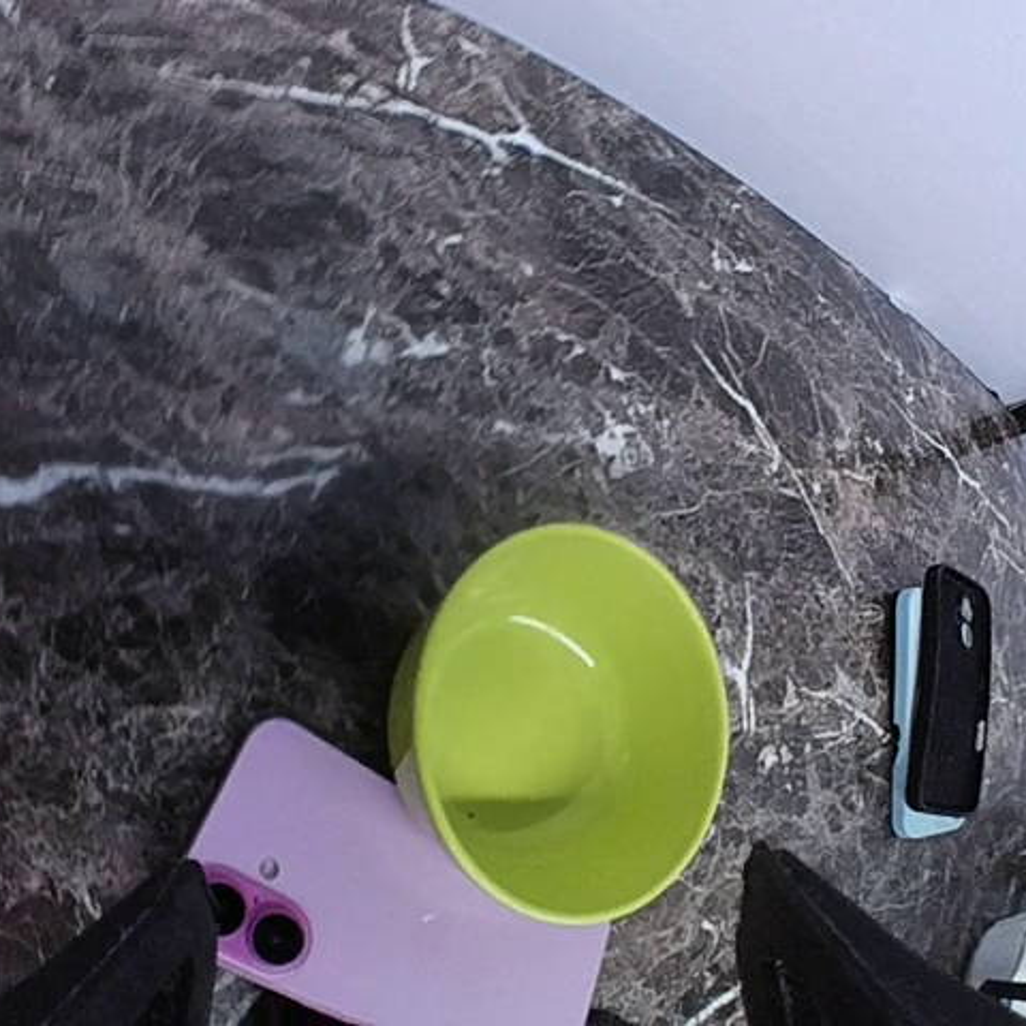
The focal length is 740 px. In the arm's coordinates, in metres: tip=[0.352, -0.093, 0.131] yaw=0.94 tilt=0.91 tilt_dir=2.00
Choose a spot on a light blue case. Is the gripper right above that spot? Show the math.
Light blue case: at (913, 824)
Where the gripper would land: (265, 836)
Gap right in the image: about 0.365 m
Gap up in the image: about -0.037 m
Image right, in the arm's axes = (cos(yaw), sin(yaw)) = (cos(0.94), sin(0.94)) = (0.590, 0.808)
Image up, in the arm's axes = (-sin(yaw), cos(yaw)) = (-0.808, 0.590)
Move = gap right * image right + gap up * image up = 0.365 * (0.590, 0.808) + (-0.037) * (-0.808, 0.590) = (0.245, 0.273) m
Target = tip + move = (0.352, -0.093) + (0.245, 0.273) = (0.597, 0.180) m
Length of the move = sqrt(0.245^2 + 0.273^2) = 0.367 m
Lined up (within 0.02 m)? 0.367 >= 0.02, so no
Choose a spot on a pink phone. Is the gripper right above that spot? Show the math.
Pink phone: at (347, 909)
Where the gripper would land: (265, 836)
Gap right in the image: about 0.023 m
Gap up in the image: about -0.021 m
Image right, in the arm's axes = (cos(yaw), sin(yaw)) = (cos(0.94), sin(0.94)) = (0.590, 0.808)
Image up, in the arm's axes = (-sin(yaw), cos(yaw)) = (-0.808, 0.590)
Move = gap right * image right + gap up * image up = 0.023 * (0.590, 0.808) + (-0.021) * (-0.808, 0.590) = (0.031, 0.006) m
Target = tip + move = (0.352, -0.093) + (0.031, 0.006) = (0.383, -0.087) m
Length of the move = sqrt(0.031^2 + 0.006^2) = 0.032 m
Lined up (within 0.02 m)? 0.032 >= 0.02, so no
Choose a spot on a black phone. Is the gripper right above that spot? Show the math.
Black phone: at (941, 779)
Where the gripper would land: (265, 836)
Gap right in the image: about 0.382 m
Gap up in the image: about -0.013 m, after correcting for the viewing angle (in raw pixels, the point is above the landing spot)
Image right, in the arm's axes = (cos(yaw), sin(yaw)) = (cos(0.94), sin(0.94)) = (0.590, 0.808)
Image up, in the arm's axes = (-sin(yaw), cos(yaw)) = (-0.808, 0.590)
Move = gap right * image right + gap up * image up = 0.382 * (0.590, 0.808) + (-0.013) * (-0.808, 0.590) = (0.236, 0.301) m
Target = tip + move = (0.352, -0.093) + (0.236, 0.301) = (0.588, 0.208) m
Length of the move = sqrt(0.236^2 + 0.301^2) = 0.382 m
Lined up (within 0.02 m)? 0.382 >= 0.02, so no
